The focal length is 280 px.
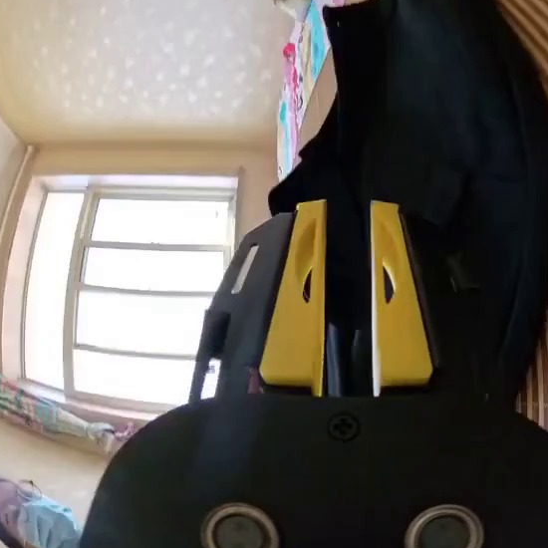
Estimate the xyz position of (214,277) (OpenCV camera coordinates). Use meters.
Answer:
(-0.415, 0.031, 1.970)

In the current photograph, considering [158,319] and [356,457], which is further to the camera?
[158,319]

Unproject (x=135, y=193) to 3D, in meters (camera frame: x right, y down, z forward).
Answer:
(-1.116, -0.566, 2.038)

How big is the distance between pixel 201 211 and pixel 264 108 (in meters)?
0.906

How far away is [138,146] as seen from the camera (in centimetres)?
187.1

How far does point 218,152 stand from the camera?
1.895 metres

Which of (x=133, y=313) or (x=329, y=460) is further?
(x=133, y=313)

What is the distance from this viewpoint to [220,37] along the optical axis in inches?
40.56

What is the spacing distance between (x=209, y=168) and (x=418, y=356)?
2.028 m

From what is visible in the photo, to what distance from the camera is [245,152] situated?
6.223 feet

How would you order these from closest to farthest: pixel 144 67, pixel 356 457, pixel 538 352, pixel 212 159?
1. pixel 356 457
2. pixel 538 352
3. pixel 144 67
4. pixel 212 159

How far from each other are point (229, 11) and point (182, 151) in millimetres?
1120

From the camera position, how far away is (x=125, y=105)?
1.483 metres

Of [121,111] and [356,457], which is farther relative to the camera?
[121,111]

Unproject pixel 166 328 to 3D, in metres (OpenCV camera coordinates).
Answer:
(-0.735, 0.383, 1.886)

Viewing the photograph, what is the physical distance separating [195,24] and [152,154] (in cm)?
108.1

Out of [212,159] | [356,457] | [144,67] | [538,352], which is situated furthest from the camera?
[212,159]

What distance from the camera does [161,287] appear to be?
193.8cm

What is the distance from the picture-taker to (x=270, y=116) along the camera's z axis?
158.3cm

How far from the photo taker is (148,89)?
4.468ft

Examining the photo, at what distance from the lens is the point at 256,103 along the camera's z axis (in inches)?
58.28

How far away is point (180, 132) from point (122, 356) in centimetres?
158.8

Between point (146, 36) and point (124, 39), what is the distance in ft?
0.441
